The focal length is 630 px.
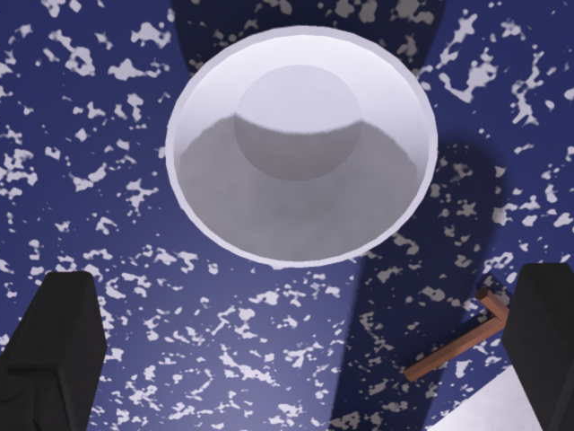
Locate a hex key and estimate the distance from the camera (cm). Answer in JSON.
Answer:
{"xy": [464, 338], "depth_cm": 32.6}

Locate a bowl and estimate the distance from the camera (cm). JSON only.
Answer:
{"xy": [301, 146], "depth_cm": 26.4}

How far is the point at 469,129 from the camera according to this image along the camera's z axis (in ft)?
0.874

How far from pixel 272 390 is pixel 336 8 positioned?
21.1 centimetres

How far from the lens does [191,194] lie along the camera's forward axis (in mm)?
247

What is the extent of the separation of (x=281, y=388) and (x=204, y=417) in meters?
0.051

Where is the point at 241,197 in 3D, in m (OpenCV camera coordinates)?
(-0.019, -0.008, 0.267)

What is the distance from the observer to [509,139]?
26.9cm

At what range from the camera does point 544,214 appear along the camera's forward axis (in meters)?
0.291

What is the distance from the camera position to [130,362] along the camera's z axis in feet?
1.113

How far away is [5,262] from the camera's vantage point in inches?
11.82

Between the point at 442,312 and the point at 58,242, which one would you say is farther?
the point at 442,312

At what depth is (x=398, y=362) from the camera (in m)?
0.342

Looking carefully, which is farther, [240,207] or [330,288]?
[330,288]

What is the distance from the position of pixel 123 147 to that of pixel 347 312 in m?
0.139

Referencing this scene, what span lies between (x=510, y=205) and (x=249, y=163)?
0.388ft

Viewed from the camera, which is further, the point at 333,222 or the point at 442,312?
the point at 442,312

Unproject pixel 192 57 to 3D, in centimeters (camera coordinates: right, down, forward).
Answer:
(-3.7, -6.2, 24.6)

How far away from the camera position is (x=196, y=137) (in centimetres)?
24.7
